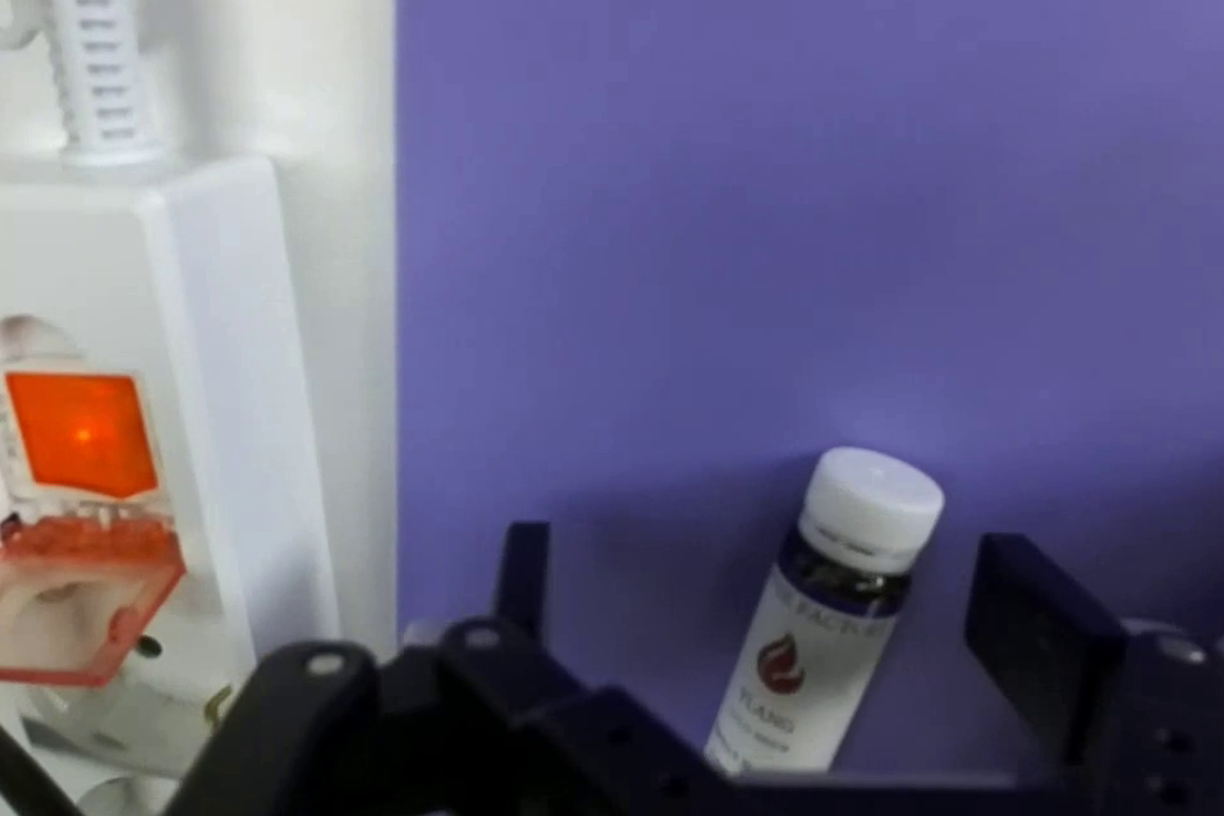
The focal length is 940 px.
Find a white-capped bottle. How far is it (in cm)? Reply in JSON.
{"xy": [812, 627], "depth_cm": 16.7}
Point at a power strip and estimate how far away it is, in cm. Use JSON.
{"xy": [65, 261], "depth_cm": 13.3}
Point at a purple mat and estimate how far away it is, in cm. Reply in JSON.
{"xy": [860, 230], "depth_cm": 15.7}
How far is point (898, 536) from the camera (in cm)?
16.0
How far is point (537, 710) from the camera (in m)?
0.099
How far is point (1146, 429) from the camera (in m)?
0.167
